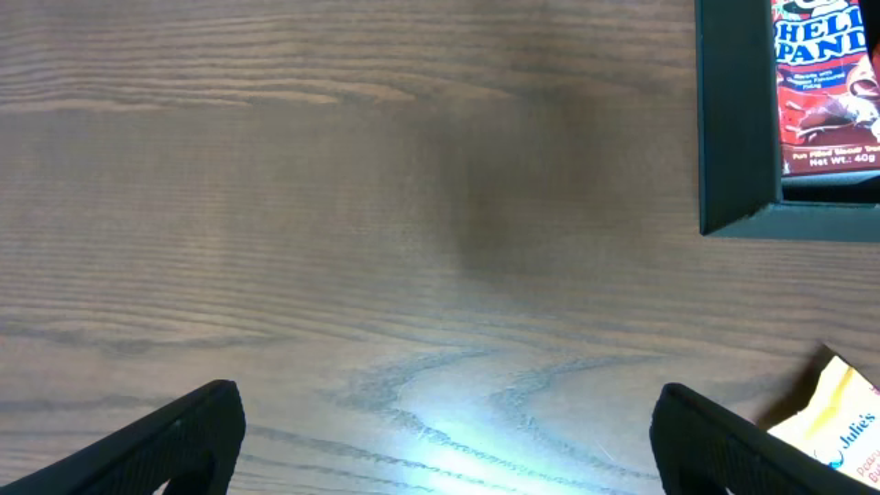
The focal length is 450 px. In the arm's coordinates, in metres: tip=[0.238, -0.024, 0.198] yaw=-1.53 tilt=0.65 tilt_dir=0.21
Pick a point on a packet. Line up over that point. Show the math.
Packet: pixel (832, 431)
Spot straight below the gripper: (481, 355)
Gap right in the image: about 0.197 m
Gap up in the image: about -0.038 m
Image right, in the arm's axes = (cos(yaw), sin(yaw)) = (cos(-1.53), sin(-1.53)) = (0.041, -0.999)
Image up, in the arm's axes = (-sin(yaw), cos(yaw)) = (0.999, 0.041)
Move = gap right * image right + gap up * image up = 0.197 * (0.041, -0.999) + (-0.038) * (0.999, 0.041) = (-0.030, -0.198) m
Target = tip + move = (0.238, -0.024) + (-0.030, -0.198) = (0.208, -0.222) m
Length of the move = sqrt((-0.030)^2 + (-0.198)^2) = 0.200 m
Lined up to begin with (within 0.02 m)? 0.200 >= 0.02, so no
